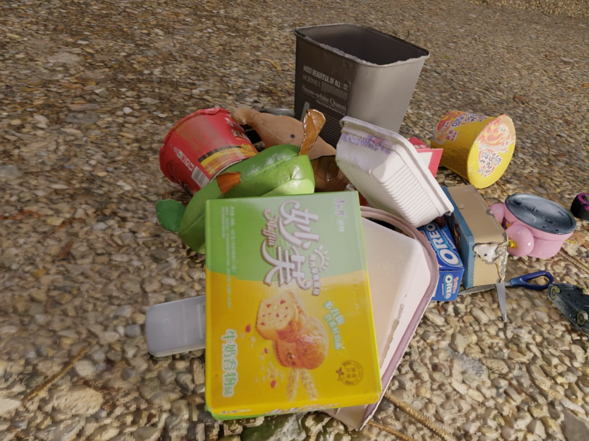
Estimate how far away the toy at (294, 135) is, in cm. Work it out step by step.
Opposite edges: (243, 107), (341, 190)
Real span ≈ 19.5 cm
Span in pixels = sqrt((341 - 243)^2 + (190 - 107)^2) = 128 px
Focal length ≈ 560 px
Depth = focal length * real span / span in pixels = 560 * 19.5 / 128 = 85.3 cm
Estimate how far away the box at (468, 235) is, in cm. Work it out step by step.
Opposite edges: (465, 184), (491, 284)
Real span ≈ 15.1 cm
Span in pixels = sqrt((491 - 465)^2 + (284 - 184)^2) = 103 px
Depth = focal length * real span / span in pixels = 560 * 15.1 / 103 = 82.1 cm
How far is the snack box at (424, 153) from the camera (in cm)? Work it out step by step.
Opposite edges: (421, 140), (362, 205)
Real span ≈ 14.4 cm
Span in pixels = sqrt((421 - 362)^2 + (205 - 140)^2) = 88 px
Depth = focal length * real span / span in pixels = 560 * 14.4 / 88 = 91.6 cm
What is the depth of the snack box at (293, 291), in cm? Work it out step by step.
Opposite edges: (293, 195), (293, 412)
Real span ≈ 21.5 cm
Span in pixels = 412 - 195 = 217 px
Depth = focal length * real span / span in pixels = 560 * 21.5 / 217 = 55.5 cm
